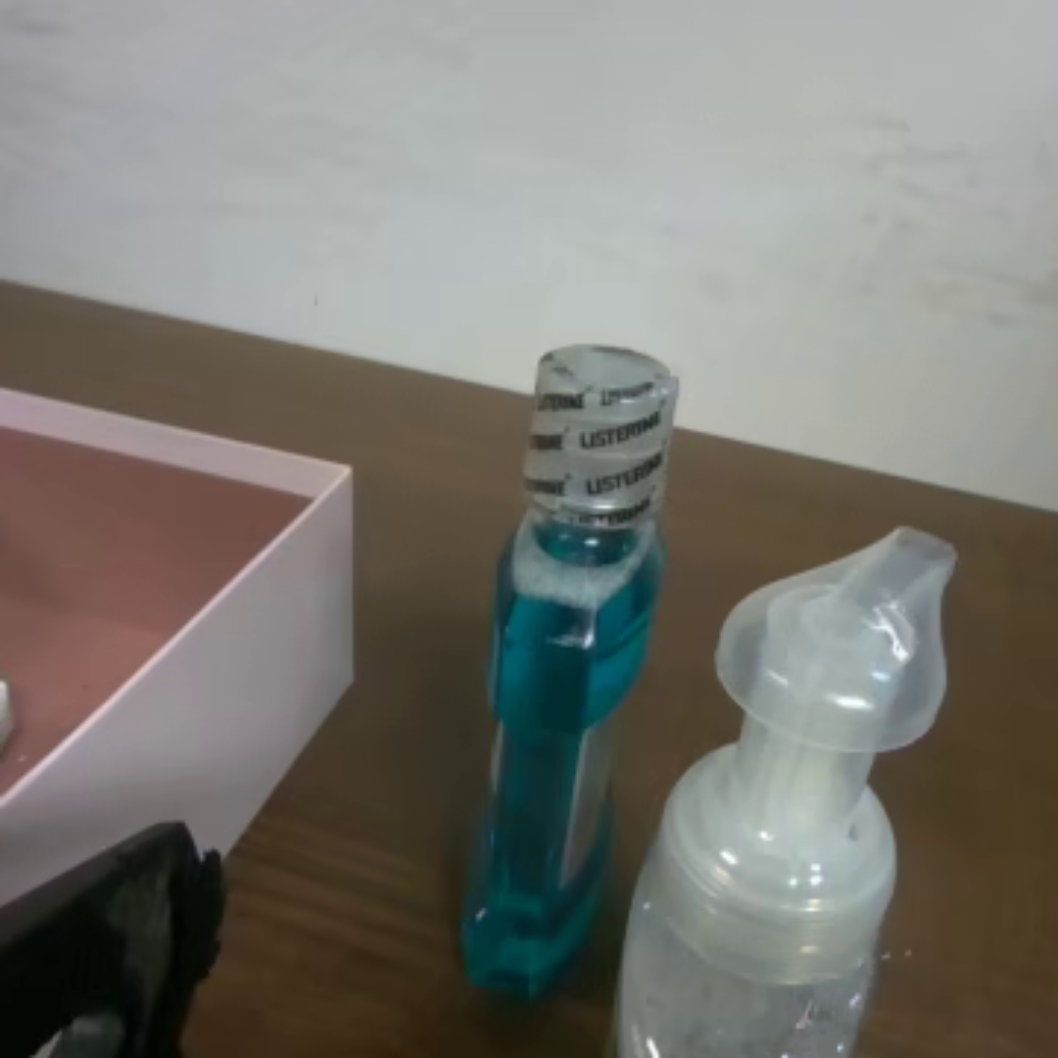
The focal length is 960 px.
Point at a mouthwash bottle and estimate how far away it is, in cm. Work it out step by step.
Position in the image: (583, 559)
Edges: (494, 658), (632, 683)
Size in pixels = √((632 - 494)² + (683 - 658)²) = 140 px
Real size ≈ 3.2 cm
Depth = focal length × real size / size in pixels = 960 × 3.2 / 140 = 21.9 cm
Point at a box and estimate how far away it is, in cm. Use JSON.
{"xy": [136, 539], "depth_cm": 34.9}
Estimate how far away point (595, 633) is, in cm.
20.5
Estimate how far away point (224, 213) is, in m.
0.627
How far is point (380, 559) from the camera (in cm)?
44.6
